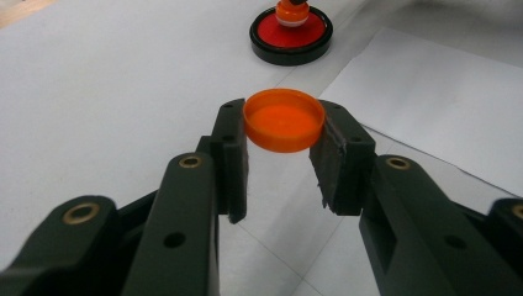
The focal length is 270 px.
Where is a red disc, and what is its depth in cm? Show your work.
Location: (281, 36)
Edge pixels: (258, 31), (324, 29)
Apparent size = sqrt((324 - 258)**2 + (31 - 29)**2) = 66 px
True size ~ 5.4 cm
Depth = focal length * true size / apparent size = 270 * 5.4 / 66 = 22.1 cm
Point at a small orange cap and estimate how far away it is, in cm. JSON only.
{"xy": [284, 114], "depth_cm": 10.9}
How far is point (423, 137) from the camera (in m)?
0.166
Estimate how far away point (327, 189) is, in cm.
9.5
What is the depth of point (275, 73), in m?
0.209
